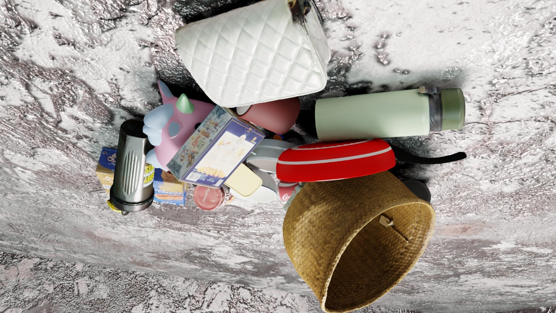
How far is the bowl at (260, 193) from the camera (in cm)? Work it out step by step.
Opposite edges: (229, 189), (277, 189)
Actual size across the line of sight ≈ 11.8 cm
Size in pixels = 277 - 229 = 48 px
Focal length ≈ 400 px
Distance from the camera = focal length * actual size / size in pixels = 400 * 11.8 / 48 = 98.3 cm
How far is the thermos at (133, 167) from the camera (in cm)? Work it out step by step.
Opposite edges: (141, 120), (126, 214)
Actual size across the line of sight ≈ 20.5 cm
Size in pixels = sqrt((141 - 126)^2 + (214 - 120)^2) = 95 px
Distance from the camera = focal length * actual size / size in pixels = 400 * 20.5 / 95 = 86.3 cm
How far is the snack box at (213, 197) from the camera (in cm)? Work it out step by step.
Opposite edges: (193, 198), (234, 197)
Actual size across the line of sight ≈ 10.3 cm
Size in pixels = sqrt((234 - 193)^2 + (198 - 197)^2) = 41 px
Distance from the camera = focal length * actual size / size in pixels = 400 * 10.3 / 41 = 100.5 cm
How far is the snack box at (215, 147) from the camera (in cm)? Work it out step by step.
Opposite edges: (235, 114), (178, 180)
Actual size across the line of sight ≈ 15.8 cm
Size in pixels = sqrt((235 - 178)^2 + (180 - 114)^2) = 87 px
Distance from the camera = focal length * actual size / size in pixels = 400 * 15.8 / 87 = 72.6 cm
